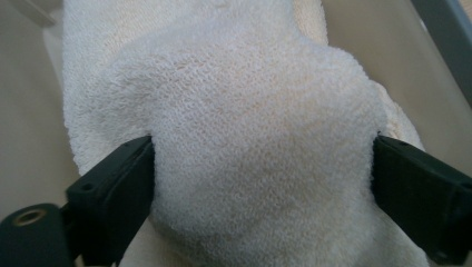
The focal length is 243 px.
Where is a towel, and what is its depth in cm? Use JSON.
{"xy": [251, 134], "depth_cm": 8.0}
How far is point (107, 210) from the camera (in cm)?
6.2
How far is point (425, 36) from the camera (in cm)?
10.2
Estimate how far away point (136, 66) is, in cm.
8.7
